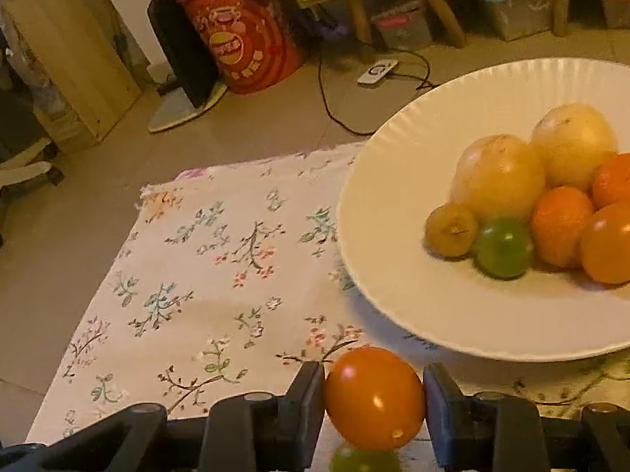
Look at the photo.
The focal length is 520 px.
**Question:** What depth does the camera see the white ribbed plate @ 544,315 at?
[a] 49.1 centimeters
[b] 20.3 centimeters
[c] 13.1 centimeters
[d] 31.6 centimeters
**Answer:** [b] 20.3 centimeters

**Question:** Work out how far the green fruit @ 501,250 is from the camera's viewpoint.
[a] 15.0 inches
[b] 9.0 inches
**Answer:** [b] 9.0 inches

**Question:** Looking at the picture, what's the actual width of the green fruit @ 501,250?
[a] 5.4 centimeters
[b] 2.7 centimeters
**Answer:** [b] 2.7 centimeters

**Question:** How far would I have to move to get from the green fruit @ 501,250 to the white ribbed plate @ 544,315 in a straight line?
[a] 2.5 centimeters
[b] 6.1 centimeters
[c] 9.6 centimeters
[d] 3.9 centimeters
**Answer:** [d] 3.9 centimeters

